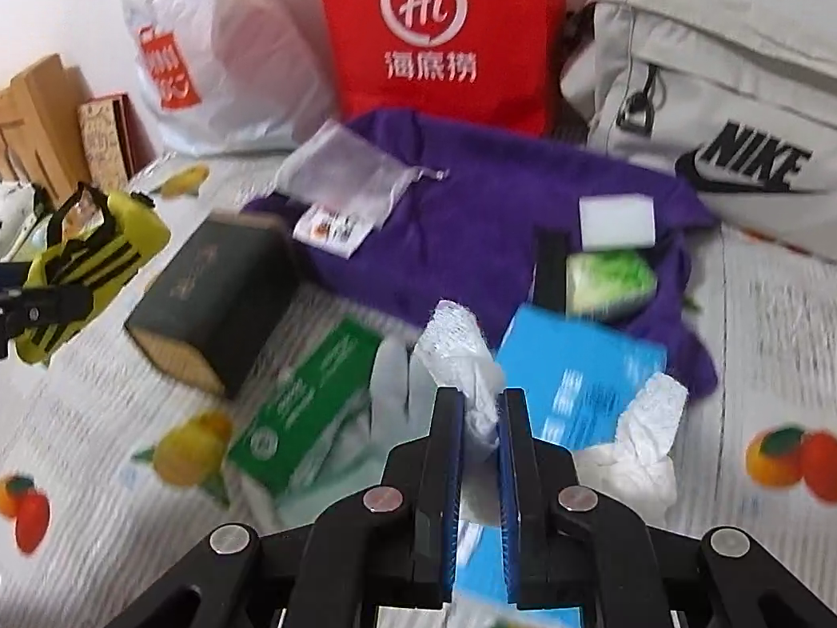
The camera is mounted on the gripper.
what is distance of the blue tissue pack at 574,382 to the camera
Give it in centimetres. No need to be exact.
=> 23 centimetres
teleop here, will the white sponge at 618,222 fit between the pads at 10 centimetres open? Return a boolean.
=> true
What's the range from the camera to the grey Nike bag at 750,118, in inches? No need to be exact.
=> 13 inches
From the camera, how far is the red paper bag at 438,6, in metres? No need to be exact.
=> 0.40 metres
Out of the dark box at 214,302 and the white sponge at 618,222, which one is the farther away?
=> the white sponge
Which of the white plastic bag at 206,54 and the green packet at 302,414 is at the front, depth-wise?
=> the green packet
